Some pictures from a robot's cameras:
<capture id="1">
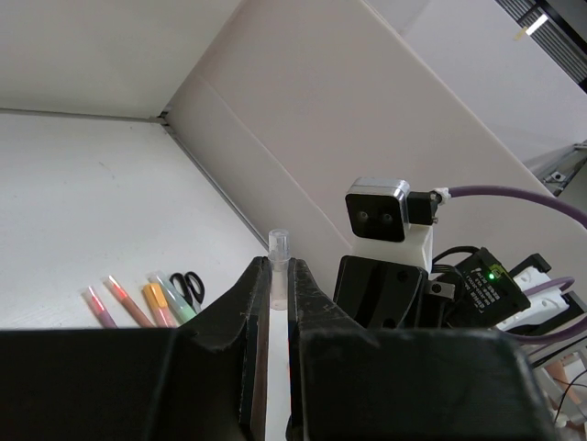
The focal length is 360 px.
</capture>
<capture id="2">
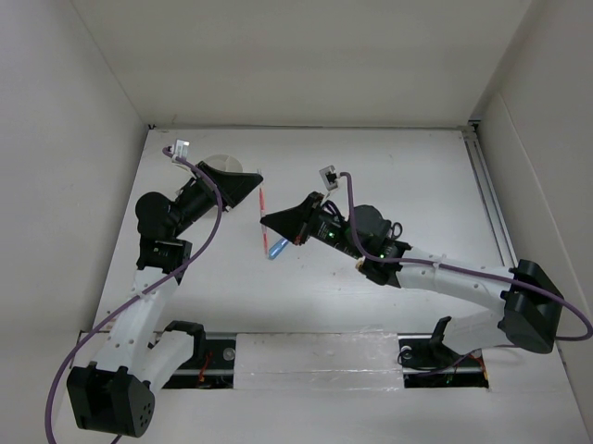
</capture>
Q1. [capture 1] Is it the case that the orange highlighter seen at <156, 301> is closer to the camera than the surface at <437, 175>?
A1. Yes.

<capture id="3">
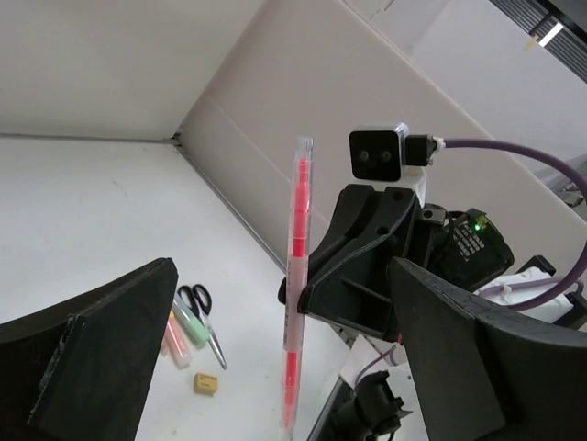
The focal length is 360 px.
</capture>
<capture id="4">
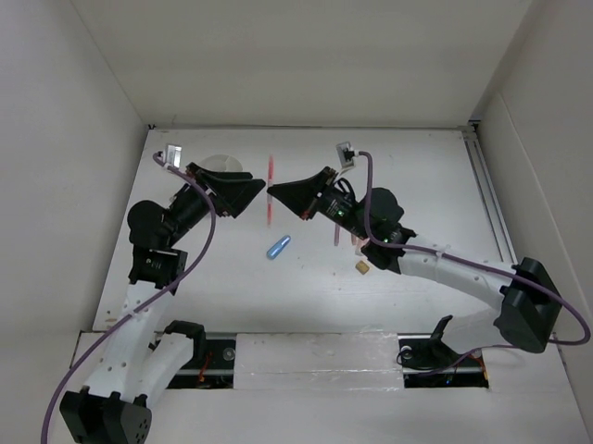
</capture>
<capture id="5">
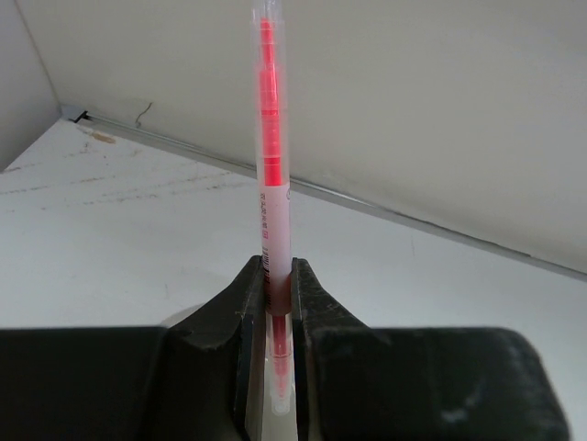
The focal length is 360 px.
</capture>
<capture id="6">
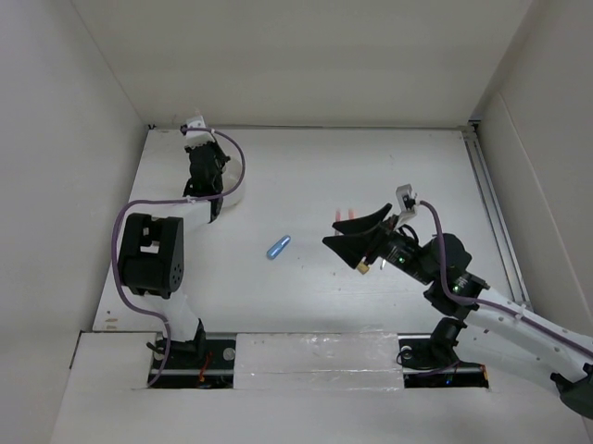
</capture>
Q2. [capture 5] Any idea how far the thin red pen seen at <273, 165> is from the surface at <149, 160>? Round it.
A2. Around 0.35 m, point to point.

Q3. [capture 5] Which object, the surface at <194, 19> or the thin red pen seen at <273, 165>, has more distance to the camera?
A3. It would be the surface at <194, 19>.

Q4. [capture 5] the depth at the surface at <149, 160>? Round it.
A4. Maybe 0.41 m.

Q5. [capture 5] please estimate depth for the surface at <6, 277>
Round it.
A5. 0.30 m from the camera.

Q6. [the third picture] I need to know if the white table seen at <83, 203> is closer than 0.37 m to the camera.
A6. No.

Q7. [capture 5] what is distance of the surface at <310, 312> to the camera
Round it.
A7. It's about 0.09 m away.

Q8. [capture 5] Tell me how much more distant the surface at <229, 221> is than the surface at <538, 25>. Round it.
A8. By about 0.11 m.

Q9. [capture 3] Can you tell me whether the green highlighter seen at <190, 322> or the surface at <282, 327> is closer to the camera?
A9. It looks like the green highlighter seen at <190, 322> is nearer.

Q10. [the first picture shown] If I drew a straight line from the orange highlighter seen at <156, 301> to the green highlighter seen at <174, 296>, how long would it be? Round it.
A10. They're about 0.04 m apart.

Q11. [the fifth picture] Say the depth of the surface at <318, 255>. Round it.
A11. It's about 0.38 m away.

